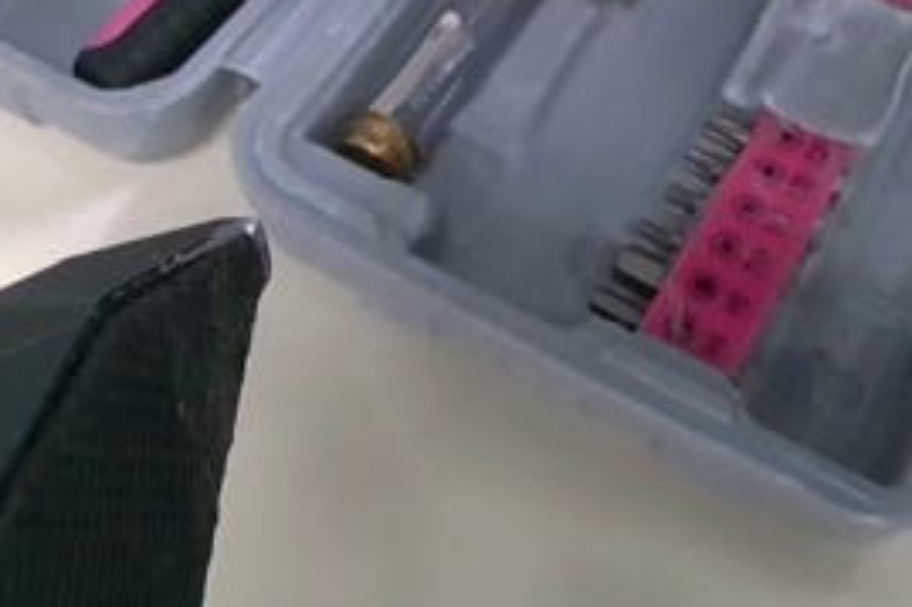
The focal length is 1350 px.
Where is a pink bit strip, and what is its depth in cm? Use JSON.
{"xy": [740, 259], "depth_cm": 20.4}
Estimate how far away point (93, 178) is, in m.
0.216
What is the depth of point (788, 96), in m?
0.222
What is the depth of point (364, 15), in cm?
21.9
